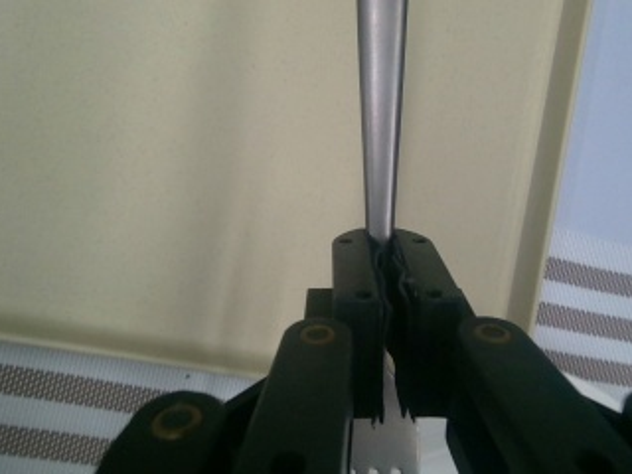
Operator: Please report the distance between the lens and the point at (257,125).
Robot: 18.8 cm
Operator: Please report the distance between the lens and the point at (247,212).
Robot: 18.7 cm
Operator: Please report the distance between the lens and the point at (212,129).
Robot: 18.5 cm
Operator: Please report the distance between the lens and the point at (514,46).
Robot: 20.4 cm
Operator: Please report the distance between the lens and the point at (482,129).
Robot: 20.2 cm
Operator: Please report the distance between the lens and the point at (14,166).
Robot: 17.5 cm
